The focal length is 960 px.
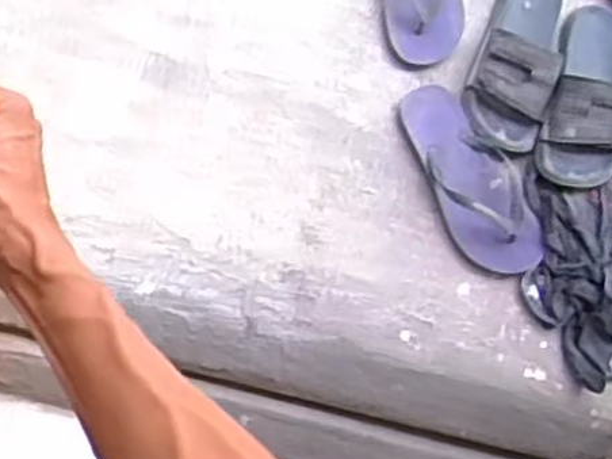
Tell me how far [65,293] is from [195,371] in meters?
0.72

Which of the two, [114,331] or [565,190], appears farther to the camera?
[565,190]

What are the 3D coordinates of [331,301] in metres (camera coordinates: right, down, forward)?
(0.031, 0.088, 1.173)

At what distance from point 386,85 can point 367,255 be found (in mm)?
222

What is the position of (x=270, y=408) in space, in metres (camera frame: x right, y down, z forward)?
(-0.046, 0.229, 1.221)

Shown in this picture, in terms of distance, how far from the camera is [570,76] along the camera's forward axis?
3.993ft

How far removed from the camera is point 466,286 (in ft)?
3.88

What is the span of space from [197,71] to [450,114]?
324 mm

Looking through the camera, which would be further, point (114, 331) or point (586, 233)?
point (586, 233)

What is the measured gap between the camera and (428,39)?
1.24m

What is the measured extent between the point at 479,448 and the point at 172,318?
0.43 metres

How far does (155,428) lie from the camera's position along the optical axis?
44.3 cm

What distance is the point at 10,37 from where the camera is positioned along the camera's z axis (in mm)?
1210

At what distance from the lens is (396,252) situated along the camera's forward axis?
1190 millimetres

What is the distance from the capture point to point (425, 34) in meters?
1.24

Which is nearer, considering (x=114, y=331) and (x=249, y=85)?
(x=114, y=331)

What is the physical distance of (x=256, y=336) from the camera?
46.17 inches

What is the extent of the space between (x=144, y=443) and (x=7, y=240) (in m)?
0.13

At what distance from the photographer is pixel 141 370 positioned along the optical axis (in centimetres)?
45.8

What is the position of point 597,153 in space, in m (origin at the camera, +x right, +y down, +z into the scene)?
(0.360, -0.093, 1.193)

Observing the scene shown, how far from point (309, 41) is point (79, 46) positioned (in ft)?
0.95
